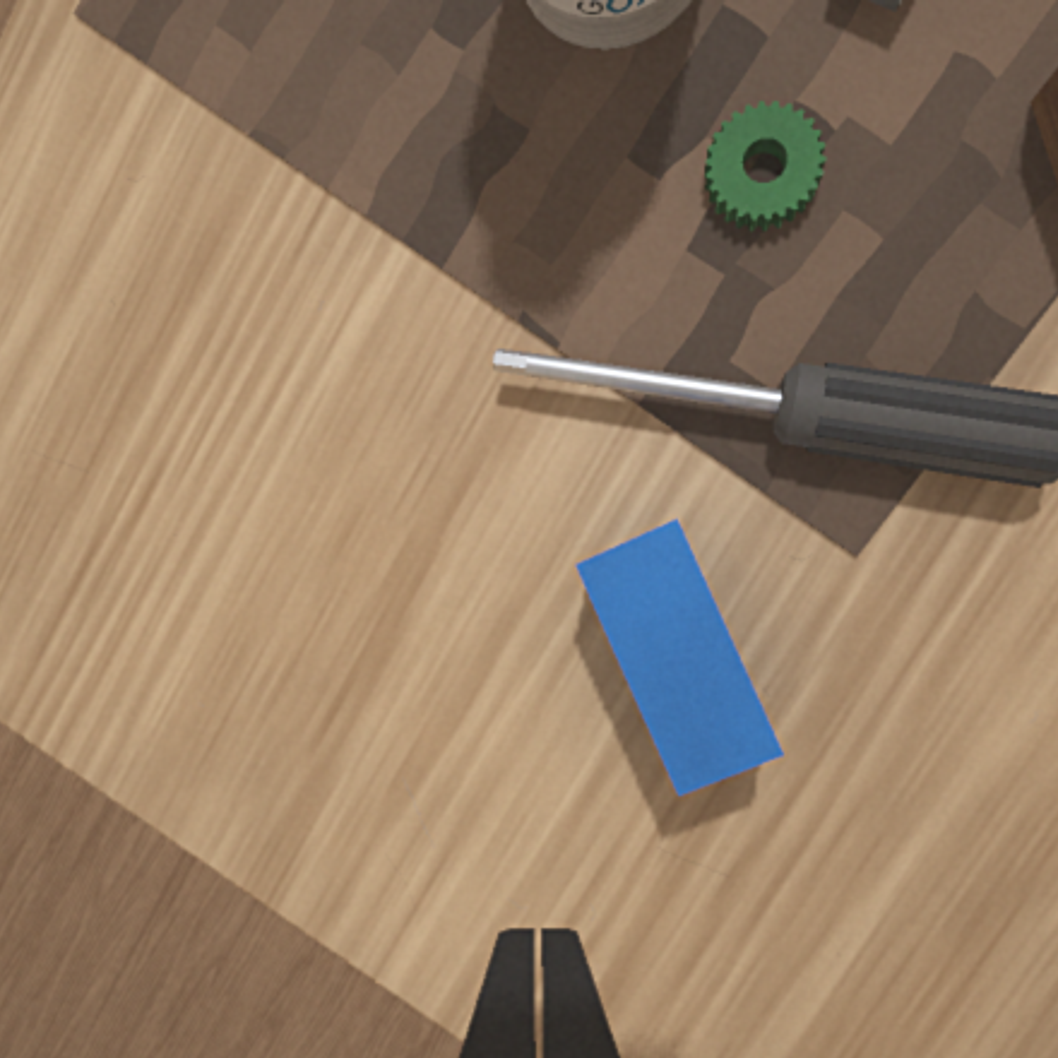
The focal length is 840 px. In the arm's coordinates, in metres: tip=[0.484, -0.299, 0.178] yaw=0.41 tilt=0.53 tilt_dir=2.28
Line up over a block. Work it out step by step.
Block: at (679, 657)
Going straight down, the gripper lands at: (604, 752)
Offset right in the picture ~ 0.022 m
Offset up in the picture ~ 0.034 m
Picture right, in the arm's axes = (cos(yaw), sin(yaw)) = (cos(0.41), sin(0.41)) = (0.917, 0.399)
Picture up, in the arm's axes = (-sin(yaw), cos(yaw)) = (-0.399, 0.917)
Move = offset right * picture right + offset up * picture up = 0.022 * (0.917, 0.399) + 0.034 * (-0.399, 0.917) = (0.007, 0.040) m
Target = tip + move = (0.484, -0.299) + (0.007, 0.040) = (0.491, -0.259) m
Distance to move = sqrt(0.007**2 + 0.040**2) = 0.041 m
Already lined up (within 0.02 m)? 0.041 >= 0.02, so no
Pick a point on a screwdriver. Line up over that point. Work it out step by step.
Screwdriver: at (871, 414)
Going straight down, the gripper lands at: (604, 752)
Offset right in the picture ~ 0.072 m
Offset up in the picture ~ 0.095 m
Picture right, in the arm's axes = (cos(yaw), sin(yaw)) = (cos(0.41), sin(0.41)) = (0.917, 0.399)
Picture up, in the arm's axes = (-sin(yaw), cos(yaw)) = (-0.399, 0.917)
Move = offset right * picture right + offset up * picture up = 0.072 * (0.917, 0.399) + 0.095 * (-0.399, 0.917) = (0.028, 0.116) m
Target = tip + move = (0.484, -0.299) + (0.028, 0.116) = (0.512, -0.183) m
Distance to move = sqrt(0.028**2 + 0.116**2) = 0.119 m
Already lined up (within 0.02 m)? 0.119 >= 0.02, so no
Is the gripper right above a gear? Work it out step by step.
Gear: at (763, 138)
Going straight down, the gripper lands at: (604, 752)
Offset right in the picture ~ 0.046 m
Offset up in the picture ~ 0.174 m
Picture right, in the arm's axes = (cos(yaw), sin(yaw)) = (cos(0.41), sin(0.41)) = (0.917, 0.399)
Picture up, in the arm's axes = (-sin(yaw), cos(yaw)) = (-0.399, 0.917)
Move = offset right * picture right + offset up * picture up = 0.046 * (0.917, 0.399) + 0.174 * (-0.399, 0.917) = (-0.027, 0.178) m
Target = tip + move = (0.484, -0.299) + (-0.027, 0.178) = (0.457, -0.121) m
Distance to move = sqrt((-0.027)**2 + 0.178**2) = 0.180 m
Lined up (within 0.02 m)? 0.180 >= 0.02, so no
